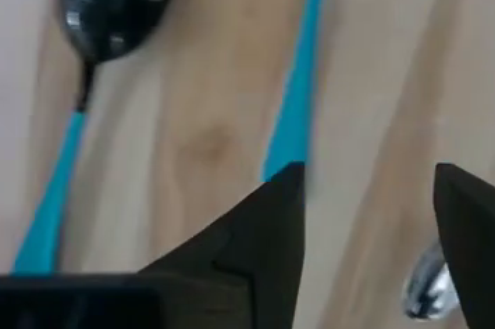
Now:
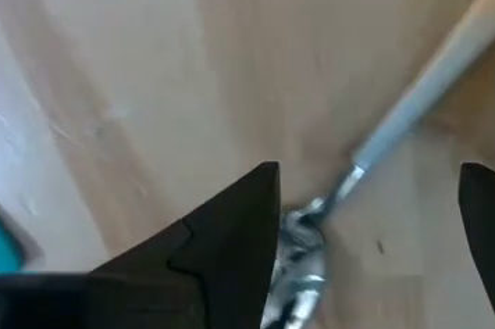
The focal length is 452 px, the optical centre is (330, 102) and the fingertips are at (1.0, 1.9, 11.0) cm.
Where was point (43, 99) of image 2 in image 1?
[401, 100]
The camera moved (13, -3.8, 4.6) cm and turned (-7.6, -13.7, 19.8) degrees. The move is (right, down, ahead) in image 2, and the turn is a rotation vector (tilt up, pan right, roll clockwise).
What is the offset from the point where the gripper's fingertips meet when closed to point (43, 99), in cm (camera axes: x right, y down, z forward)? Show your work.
Match in image 1: (401, 100)
Lens distortion: small
Corrected for the turn = (401, 100) rotated by (7.6, 13.7, -19.8) degrees = (502, -7)
Parallax in x = 502 - 43 = 459 px
Pixels from centre = 502 - 330 = 172 px
Depth = (focal length * move right - pixels from centre * move ahead) / parallax = (452 * 13 - 172 * 4.6) / 459 = (5876 - 791.2) / 459 = 5084.8 / 459 = 11.1 cm
Right of the camera = (x - centre x) * depth / focal length = (43 - 330) * 11.1 / 452 = -7.0 cm
Down from the camera = (y - centre y) * depth / focal length = (99 - 102) * 11.1 / 452 = -0.1 cm
From the fingertips = (right, down, depth) - fingertips = (-7.0, -0.1, 11.1) - (1.0, 1.9, 11.0) = (-8.0, -2.0, 0.1) cm
Between the fingers? no
